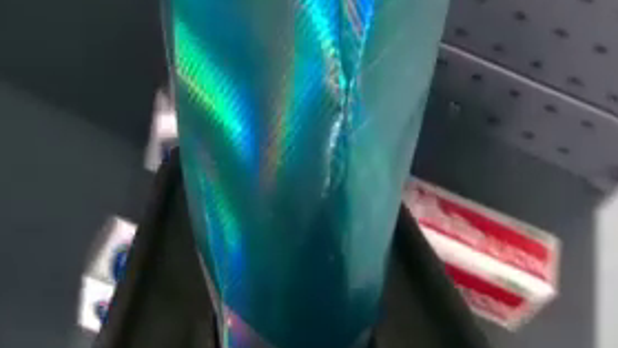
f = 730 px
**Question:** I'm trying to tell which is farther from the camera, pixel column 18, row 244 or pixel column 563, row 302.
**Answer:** I'd go with pixel column 563, row 302.

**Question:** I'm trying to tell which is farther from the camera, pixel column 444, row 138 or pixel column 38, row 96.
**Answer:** I'd go with pixel column 444, row 138.

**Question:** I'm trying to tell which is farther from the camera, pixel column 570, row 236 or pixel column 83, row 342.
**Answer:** I'd go with pixel column 570, row 236.

